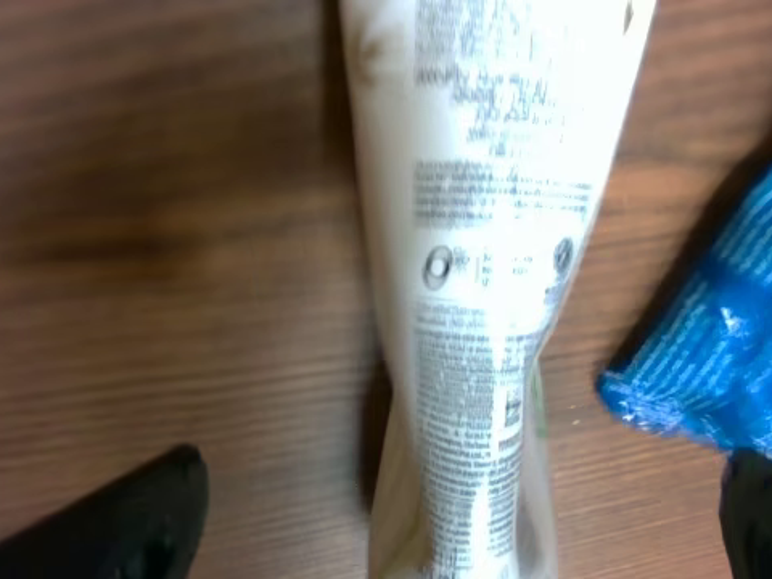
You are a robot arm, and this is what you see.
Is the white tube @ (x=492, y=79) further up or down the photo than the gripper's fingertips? Up.
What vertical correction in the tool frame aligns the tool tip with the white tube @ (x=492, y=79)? 6.6 cm up.
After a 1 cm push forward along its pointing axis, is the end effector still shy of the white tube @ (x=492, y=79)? Yes.
